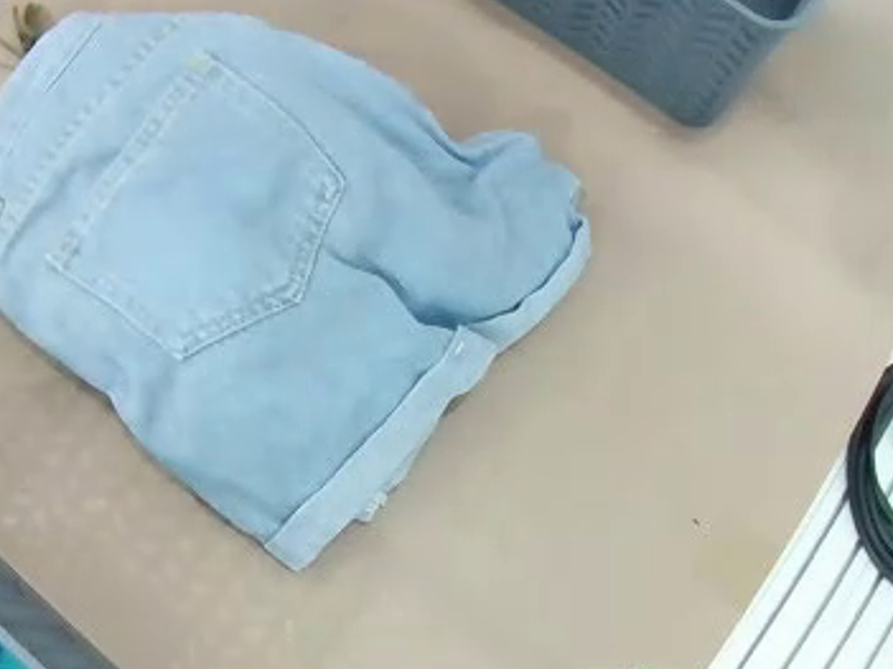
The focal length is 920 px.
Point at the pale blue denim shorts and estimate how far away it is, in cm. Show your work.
Position in the image: (209, 212)
Edges: (106, 393), (381, 75)
Size in the image = √((381 − 106)² + (393 − 75)²) = 420 px
Real size ≈ 20.7 cm
Distance from the camera = focal length × real size ÷ size in the image = 920 × 20.7 ÷ 420 = 45.3 cm
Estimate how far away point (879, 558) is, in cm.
59.9
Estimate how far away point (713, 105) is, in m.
0.48
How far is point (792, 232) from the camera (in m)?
0.50
